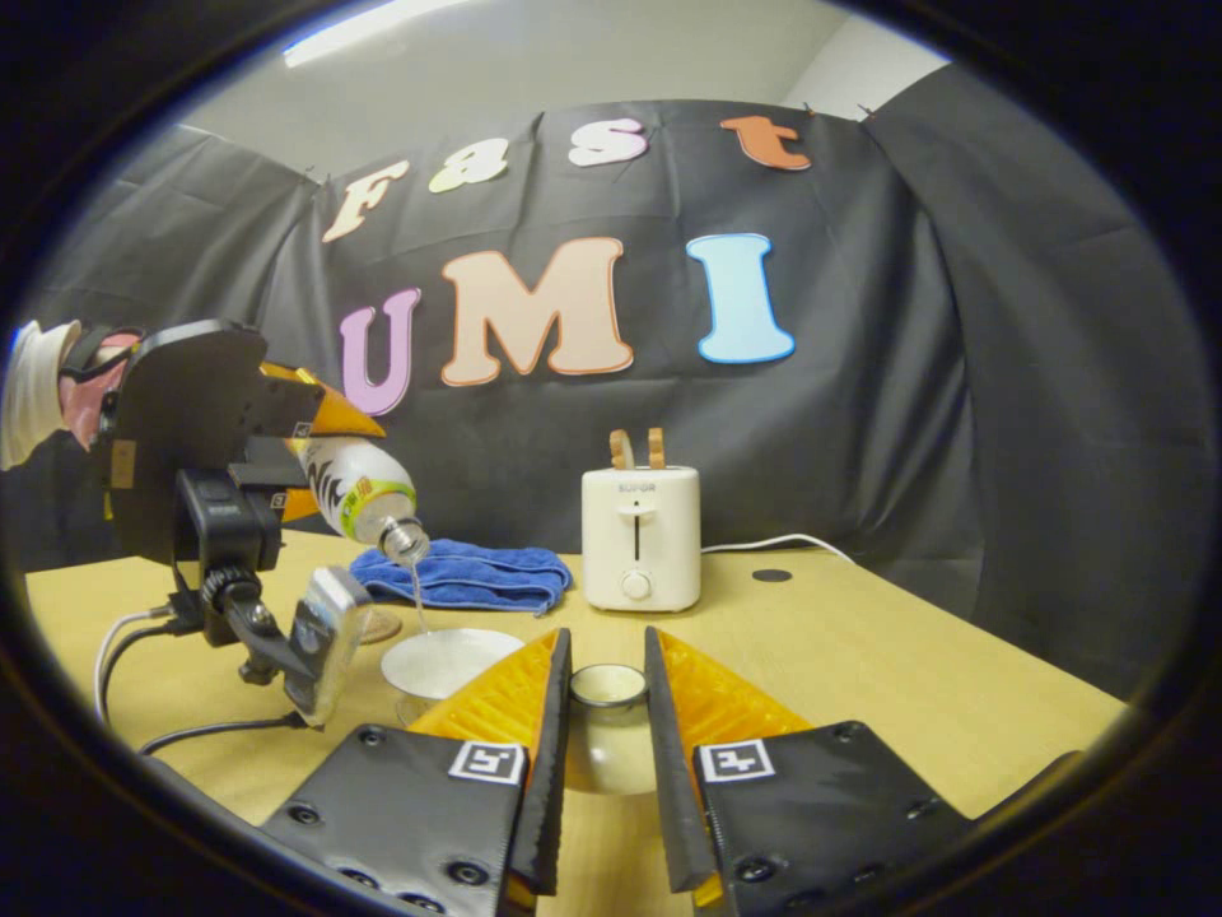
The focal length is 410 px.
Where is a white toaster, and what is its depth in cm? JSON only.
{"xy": [640, 536], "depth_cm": 42.5}
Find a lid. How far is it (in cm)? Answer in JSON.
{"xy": [607, 726], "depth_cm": 10.2}
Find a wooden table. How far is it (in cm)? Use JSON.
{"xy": [891, 688], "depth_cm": 20.4}
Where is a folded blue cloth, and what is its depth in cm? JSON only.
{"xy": [465, 575], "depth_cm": 47.2}
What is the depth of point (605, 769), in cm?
8.4
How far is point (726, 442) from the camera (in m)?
0.713
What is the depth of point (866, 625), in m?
0.324
